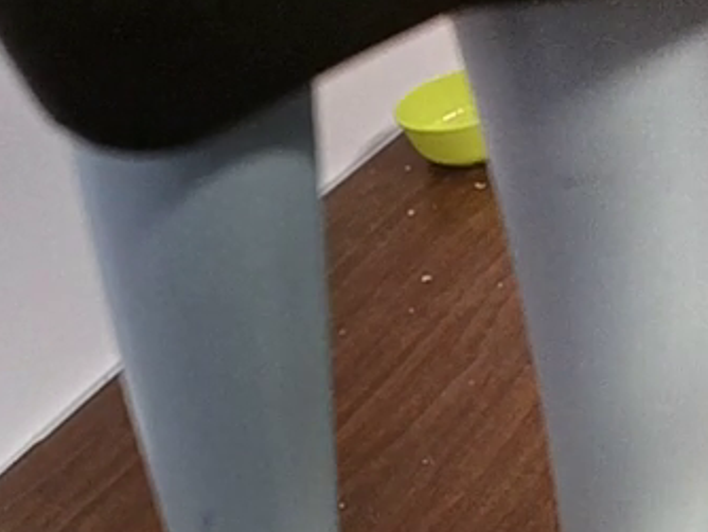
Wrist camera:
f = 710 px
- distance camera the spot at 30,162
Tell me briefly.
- 18.4 inches, roughly.
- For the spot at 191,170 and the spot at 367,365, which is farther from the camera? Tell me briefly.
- The spot at 367,365 lies farther out.
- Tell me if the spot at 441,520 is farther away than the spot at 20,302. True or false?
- false
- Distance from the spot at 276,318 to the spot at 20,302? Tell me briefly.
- Around 19.6 inches, point to point.
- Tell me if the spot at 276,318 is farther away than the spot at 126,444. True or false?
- false
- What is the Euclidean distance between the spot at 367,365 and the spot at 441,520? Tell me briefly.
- Close to 5.0 inches.
